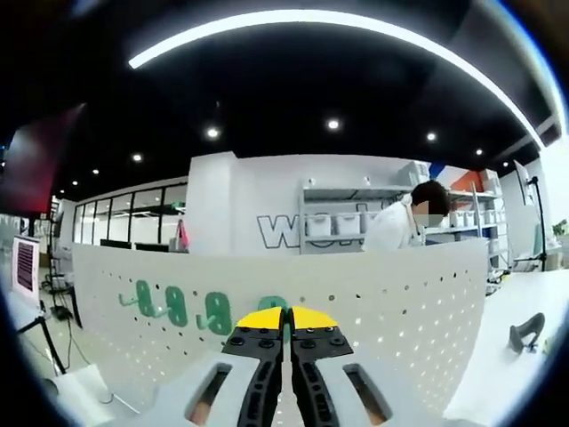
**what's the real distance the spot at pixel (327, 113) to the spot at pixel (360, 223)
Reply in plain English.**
Close to 5.4 ft.

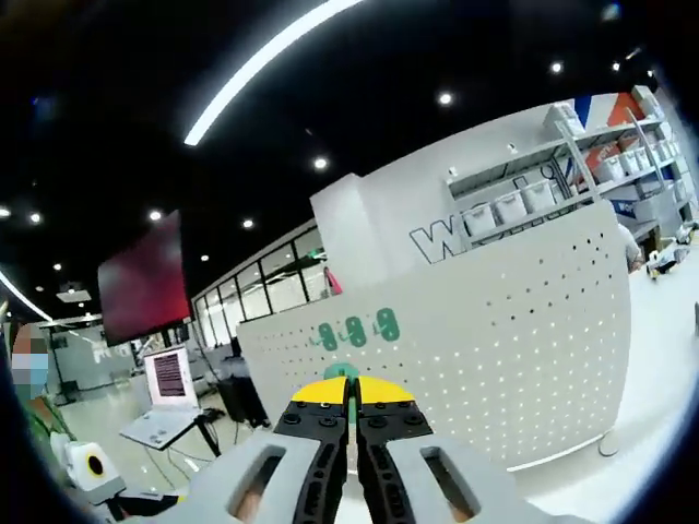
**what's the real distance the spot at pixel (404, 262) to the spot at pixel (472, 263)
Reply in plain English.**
Close to 8.4 ft.

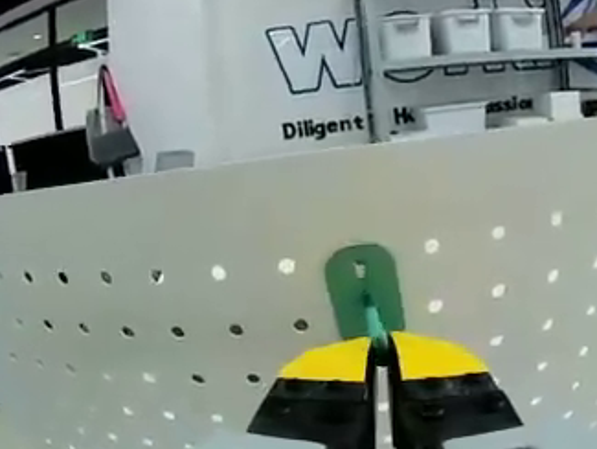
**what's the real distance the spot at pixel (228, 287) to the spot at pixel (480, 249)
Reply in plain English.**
Close to 0.3 ft.

